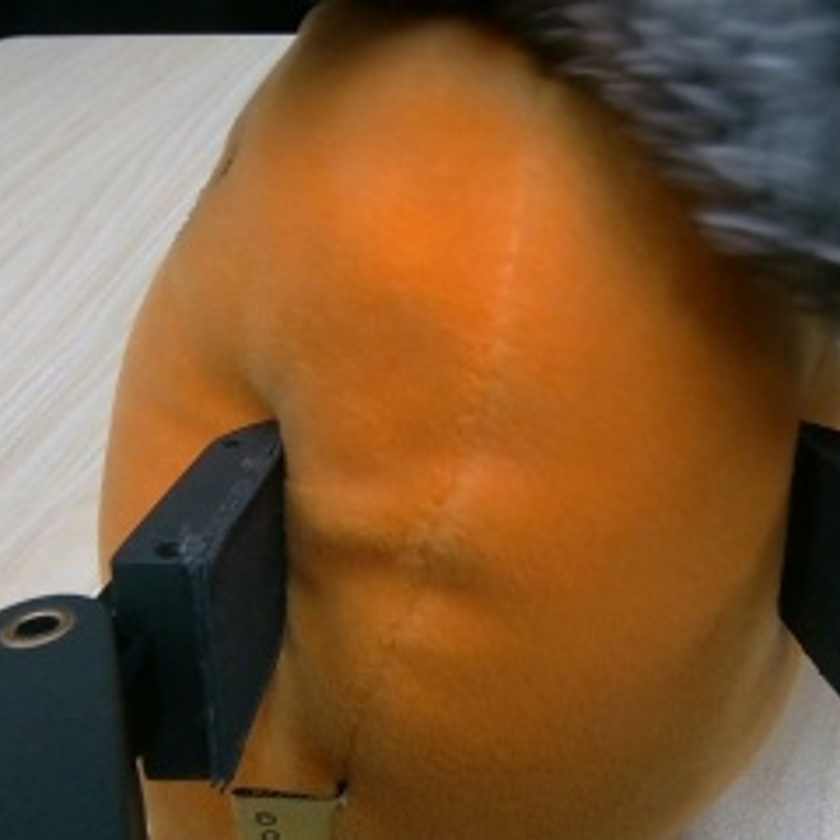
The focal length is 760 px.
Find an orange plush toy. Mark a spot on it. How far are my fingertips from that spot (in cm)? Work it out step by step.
Where the fingertips would meet: at (530, 470), depth ≈ 11.4 cm
Orange plush toy: at (453, 288), depth ≈ 7.1 cm
Ahead = object depth - fingertip depth = 7.1 - 11.4 = -4.3 cm
Right of the fingertips ≈ -1.1 cm
Down from the fingertips ≈ -2.0 cm
Straight-line distance = √(ahead² + right² + down²) = √((-4.3)² + (-1.1)² + (-2.0)²) = 4.9 cm
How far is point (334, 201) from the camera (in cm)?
7.5
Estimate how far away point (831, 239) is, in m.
0.068
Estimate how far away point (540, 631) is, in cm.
7.3
